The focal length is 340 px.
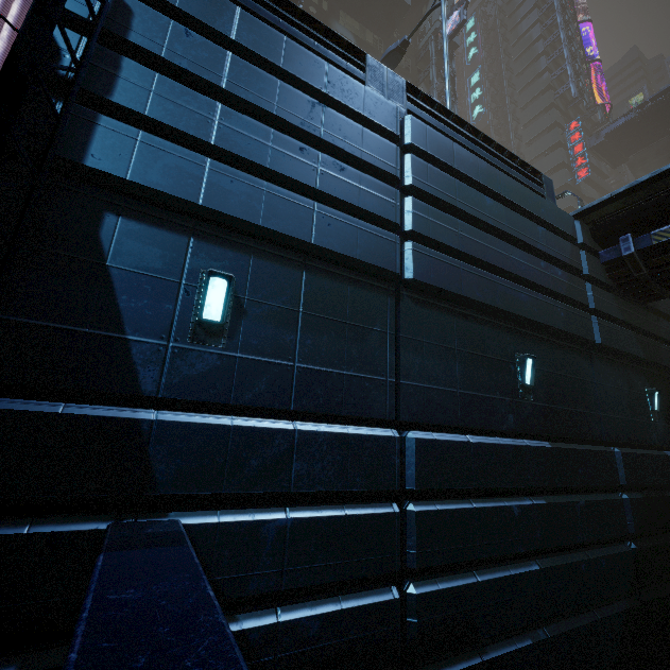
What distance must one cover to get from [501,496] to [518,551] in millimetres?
790

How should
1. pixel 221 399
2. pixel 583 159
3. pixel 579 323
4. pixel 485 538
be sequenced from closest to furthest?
1. pixel 221 399
2. pixel 485 538
3. pixel 579 323
4. pixel 583 159

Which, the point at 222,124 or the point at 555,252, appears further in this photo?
the point at 555,252

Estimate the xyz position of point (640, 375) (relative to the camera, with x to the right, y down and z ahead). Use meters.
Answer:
(8.52, 1.12, 9.48)

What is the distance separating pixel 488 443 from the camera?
557cm

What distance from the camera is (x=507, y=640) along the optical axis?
16.2 ft

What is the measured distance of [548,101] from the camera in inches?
1660

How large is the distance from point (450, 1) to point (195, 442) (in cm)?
4708

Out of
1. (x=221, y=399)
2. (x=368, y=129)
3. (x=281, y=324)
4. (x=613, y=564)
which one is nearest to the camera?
(x=221, y=399)

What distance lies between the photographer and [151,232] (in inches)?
155

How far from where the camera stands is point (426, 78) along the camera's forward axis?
33835 mm

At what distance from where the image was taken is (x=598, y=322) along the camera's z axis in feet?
27.9

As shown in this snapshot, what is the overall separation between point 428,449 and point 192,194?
15.1 feet

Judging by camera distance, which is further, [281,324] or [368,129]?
[368,129]

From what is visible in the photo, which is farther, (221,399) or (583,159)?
(583,159)

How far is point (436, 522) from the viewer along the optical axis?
4699 millimetres

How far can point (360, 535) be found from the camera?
4.11 metres

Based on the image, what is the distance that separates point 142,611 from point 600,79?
6795cm

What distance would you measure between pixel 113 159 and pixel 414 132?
17.2ft

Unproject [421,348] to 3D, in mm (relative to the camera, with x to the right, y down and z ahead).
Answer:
(1414, 226, 5600)

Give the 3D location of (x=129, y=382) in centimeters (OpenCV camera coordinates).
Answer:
(-211, 49, 348)

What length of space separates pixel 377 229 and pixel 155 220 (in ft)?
10.4

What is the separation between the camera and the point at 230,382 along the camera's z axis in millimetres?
3979
